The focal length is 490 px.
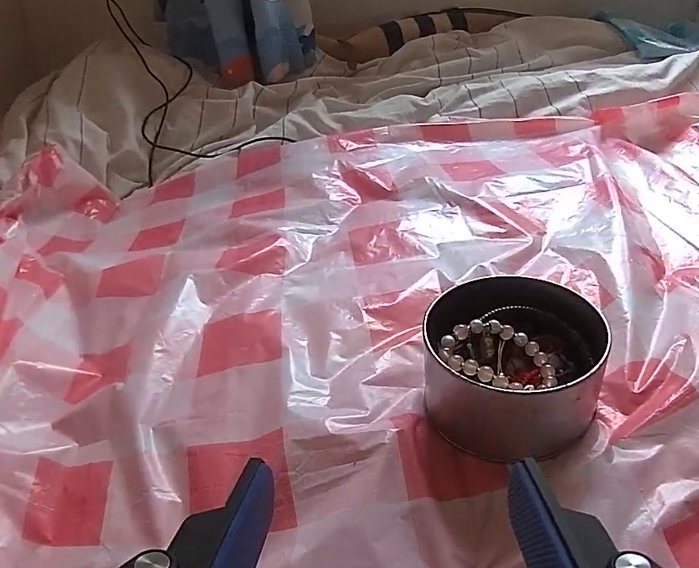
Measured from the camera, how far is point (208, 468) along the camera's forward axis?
0.779 feet

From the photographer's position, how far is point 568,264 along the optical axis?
0.348 metres

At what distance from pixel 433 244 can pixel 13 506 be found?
0.357 m

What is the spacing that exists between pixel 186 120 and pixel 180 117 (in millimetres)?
13

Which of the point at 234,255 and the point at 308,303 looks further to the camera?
the point at 234,255

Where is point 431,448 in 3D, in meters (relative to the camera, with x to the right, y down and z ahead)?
(0.041, 0.082, 0.234)

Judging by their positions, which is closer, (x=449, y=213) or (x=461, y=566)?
(x=461, y=566)

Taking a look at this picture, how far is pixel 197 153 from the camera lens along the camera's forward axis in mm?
673

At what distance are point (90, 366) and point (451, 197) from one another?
1.130 feet

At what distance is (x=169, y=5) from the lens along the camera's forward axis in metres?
0.818

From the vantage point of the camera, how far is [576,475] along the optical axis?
0.204 m

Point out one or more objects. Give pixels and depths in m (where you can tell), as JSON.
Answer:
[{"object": "striped white duvet", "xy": [471, 73], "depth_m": 0.749}, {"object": "black cable", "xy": [187, 80]}]

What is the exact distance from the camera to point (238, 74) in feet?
2.554

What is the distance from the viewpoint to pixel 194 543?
81mm

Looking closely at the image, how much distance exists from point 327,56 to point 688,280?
765 mm

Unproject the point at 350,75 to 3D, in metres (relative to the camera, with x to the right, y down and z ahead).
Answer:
(-0.003, -0.381, 0.838)

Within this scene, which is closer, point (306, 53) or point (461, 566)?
point (461, 566)

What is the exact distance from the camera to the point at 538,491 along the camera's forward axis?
0.306ft
